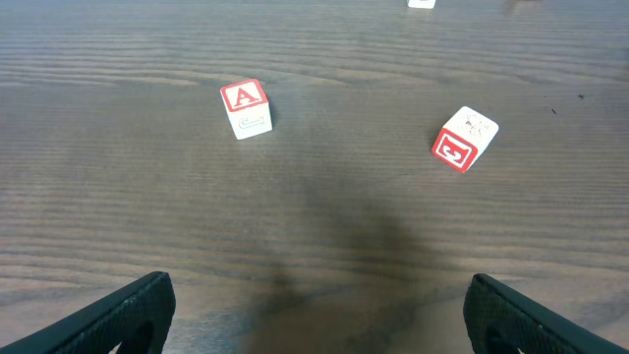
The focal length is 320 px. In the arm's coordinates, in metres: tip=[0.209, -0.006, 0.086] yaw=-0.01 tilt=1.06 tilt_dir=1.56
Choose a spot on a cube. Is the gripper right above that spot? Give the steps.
Cube: pixel (468, 132)
Where the gripper would land: (312, 339)
Offset right in the image ≈ 0.106 m
Offset up in the image ≈ 0.126 m
Image right, in the arm's axes = (cos(yaw), sin(yaw)) = (cos(-0.01), sin(-0.01)) = (1.000, -0.010)
Image up, in the arm's axes = (-sin(yaw), cos(yaw)) = (0.010, 1.000)
Move = offset right · image right + offset up · image up = 0.106 · (1.000, -0.010) + 0.126 · (0.010, 1.000) = (0.107, 0.125) m
Target = tip + move = (0.209, -0.006) + (0.107, 0.125) = (0.316, 0.119) m
Distance to move = √(0.107² + 0.125²) = 0.165 m
Lined up (within 0.02 m)? 0.165 ≥ 0.02, so no
